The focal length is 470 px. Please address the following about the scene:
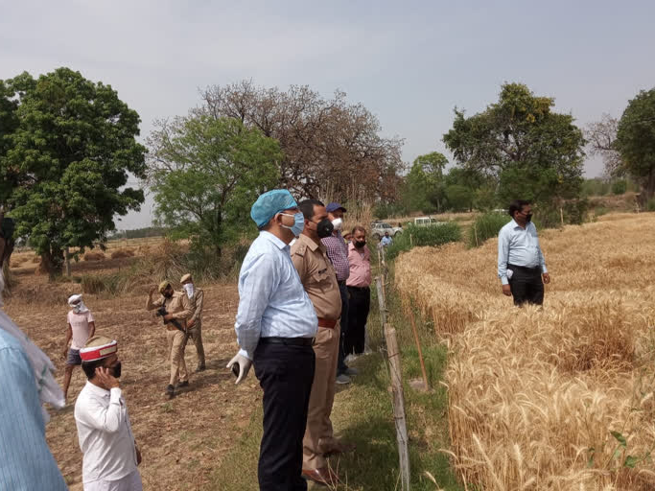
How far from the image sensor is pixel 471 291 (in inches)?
376

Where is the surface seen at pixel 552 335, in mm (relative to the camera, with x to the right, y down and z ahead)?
(2413, 960, 5050)

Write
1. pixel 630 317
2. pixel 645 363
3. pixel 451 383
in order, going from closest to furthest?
pixel 451 383
pixel 645 363
pixel 630 317

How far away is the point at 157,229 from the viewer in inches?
897

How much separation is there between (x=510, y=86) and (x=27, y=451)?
138 feet

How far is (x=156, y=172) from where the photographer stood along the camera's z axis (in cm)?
2308

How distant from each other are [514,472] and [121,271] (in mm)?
21795

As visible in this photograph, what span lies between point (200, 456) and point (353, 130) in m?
29.8

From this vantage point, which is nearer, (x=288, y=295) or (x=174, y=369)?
(x=288, y=295)

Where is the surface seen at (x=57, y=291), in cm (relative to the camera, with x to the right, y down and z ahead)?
(-1144, 193, 1989)

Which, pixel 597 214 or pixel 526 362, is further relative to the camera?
pixel 597 214

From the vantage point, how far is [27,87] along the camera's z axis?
2533 cm

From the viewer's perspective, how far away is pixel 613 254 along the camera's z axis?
1488cm

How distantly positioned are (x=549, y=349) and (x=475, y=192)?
38.7 m

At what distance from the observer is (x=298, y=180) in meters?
32.2

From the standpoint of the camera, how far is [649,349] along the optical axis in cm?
474

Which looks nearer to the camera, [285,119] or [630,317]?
[630,317]

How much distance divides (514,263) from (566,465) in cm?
408

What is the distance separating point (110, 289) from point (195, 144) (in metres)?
7.42

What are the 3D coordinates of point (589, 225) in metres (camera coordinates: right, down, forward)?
(14.69, -1.10, 26.47)

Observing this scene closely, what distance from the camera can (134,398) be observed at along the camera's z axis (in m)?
7.26

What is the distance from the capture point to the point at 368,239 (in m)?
20.5

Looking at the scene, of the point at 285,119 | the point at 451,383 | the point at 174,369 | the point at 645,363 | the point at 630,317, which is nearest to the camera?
the point at 451,383
